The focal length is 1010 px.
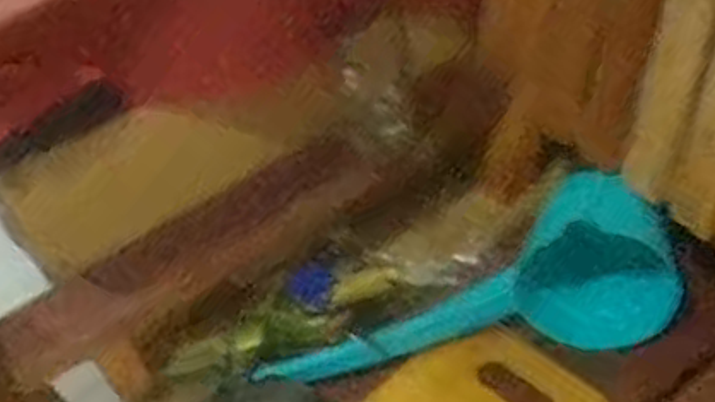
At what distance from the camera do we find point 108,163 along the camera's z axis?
2.777 feet

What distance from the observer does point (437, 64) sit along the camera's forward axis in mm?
856

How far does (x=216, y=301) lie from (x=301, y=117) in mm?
172

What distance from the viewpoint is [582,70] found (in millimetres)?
800

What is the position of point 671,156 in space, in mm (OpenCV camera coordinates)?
(239, -34, 752)

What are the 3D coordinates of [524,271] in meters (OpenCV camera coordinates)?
(0.132, 0.056, 0.791)

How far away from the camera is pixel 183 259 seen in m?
0.826

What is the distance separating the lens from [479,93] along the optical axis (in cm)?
87.0

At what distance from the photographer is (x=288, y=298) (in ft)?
2.769

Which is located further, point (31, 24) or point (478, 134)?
point (478, 134)

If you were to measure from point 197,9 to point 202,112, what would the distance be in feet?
0.275

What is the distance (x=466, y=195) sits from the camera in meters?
0.915

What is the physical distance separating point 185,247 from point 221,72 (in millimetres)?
146

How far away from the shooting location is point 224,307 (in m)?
0.830

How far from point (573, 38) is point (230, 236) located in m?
0.323

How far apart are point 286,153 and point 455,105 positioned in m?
0.151

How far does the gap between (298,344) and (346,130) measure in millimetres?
187

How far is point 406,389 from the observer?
797mm

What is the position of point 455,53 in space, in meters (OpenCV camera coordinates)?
(0.083, -0.124, 0.850)

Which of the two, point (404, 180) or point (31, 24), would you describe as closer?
point (31, 24)
